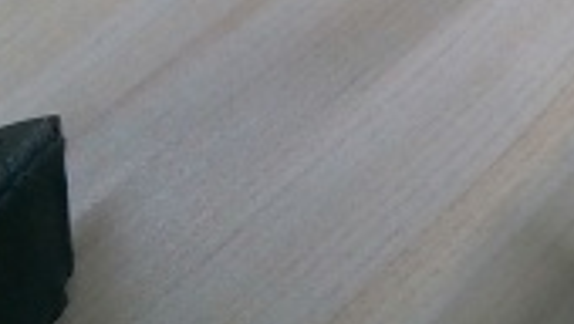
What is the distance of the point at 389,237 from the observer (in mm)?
111

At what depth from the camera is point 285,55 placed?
122 millimetres

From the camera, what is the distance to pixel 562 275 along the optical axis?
0.359 ft

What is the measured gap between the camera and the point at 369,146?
0.381 feet

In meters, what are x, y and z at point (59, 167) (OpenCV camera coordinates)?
(-0.027, 0.001, 0.088)

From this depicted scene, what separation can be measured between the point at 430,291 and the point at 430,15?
1.88 inches

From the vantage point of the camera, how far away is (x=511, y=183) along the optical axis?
0.376 ft

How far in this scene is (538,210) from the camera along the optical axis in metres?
0.113

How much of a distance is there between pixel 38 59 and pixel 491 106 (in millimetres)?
75

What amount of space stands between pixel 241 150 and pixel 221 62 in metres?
0.016

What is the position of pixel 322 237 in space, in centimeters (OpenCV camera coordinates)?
(0.5, 1.1, 11.1)

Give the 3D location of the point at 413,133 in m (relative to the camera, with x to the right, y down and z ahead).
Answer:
(0.020, -0.005, 0.117)

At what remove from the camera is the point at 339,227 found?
111 millimetres

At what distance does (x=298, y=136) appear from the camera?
0.382 ft

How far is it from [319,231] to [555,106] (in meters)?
0.045

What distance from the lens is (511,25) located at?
4.93 inches

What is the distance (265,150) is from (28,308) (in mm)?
46
